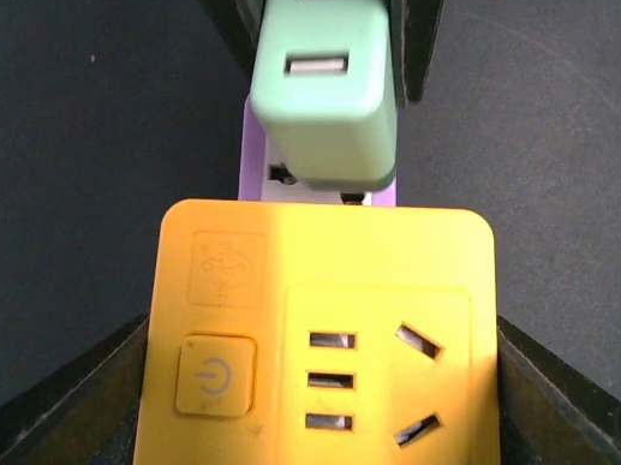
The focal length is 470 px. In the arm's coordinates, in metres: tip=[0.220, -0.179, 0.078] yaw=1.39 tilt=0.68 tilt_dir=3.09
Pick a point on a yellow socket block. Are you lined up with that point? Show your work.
Yellow socket block: at (315, 333)
Where the gripper would land, going straight down: (319, 342)
Gap right in the image ~ 0.001 m
Gap up in the image ~ 0.003 m
Image right, in the arm's axes = (cos(yaw), sin(yaw)) = (cos(1.39), sin(1.39)) = (0.180, 0.984)
Image up, in the arm's axes = (-sin(yaw), cos(yaw)) = (-0.984, 0.180)
Move = gap right * image right + gap up * image up = 0.001 * (0.180, 0.984) + 0.003 * (-0.984, 0.180) = (-0.003, 0.002) m
New position = tip + move = (0.220, -0.179) + (-0.003, 0.002) = (0.217, -0.177) m
Distance to move = sqrt((-0.003)**2 + 0.002**2) = 0.004 m
Lined up (within 0.02 m)? 0.004 < 0.02, so yes
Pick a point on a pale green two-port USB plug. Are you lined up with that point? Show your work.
Pale green two-port USB plug: at (324, 87)
Where the gripper would land, going straight down: (319, 342)
Gap right in the image ~ 0.004 m
Gap up in the image ~ 0.047 m
Image right, in the arm's axes = (cos(yaw), sin(yaw)) = (cos(1.39), sin(1.39)) = (0.180, 0.984)
Image up, in the arm's axes = (-sin(yaw), cos(yaw)) = (-0.984, 0.180)
Move = gap right * image right + gap up * image up = 0.004 * (0.180, 0.984) + 0.047 * (-0.984, 0.180) = (-0.046, 0.012) m
New position = tip + move = (0.220, -0.179) + (-0.046, 0.012) = (0.174, -0.167) m
Distance to move = sqrt((-0.046)**2 + 0.012**2) = 0.048 m
Lined up (within 0.02 m)? 0.048 >= 0.02, so no
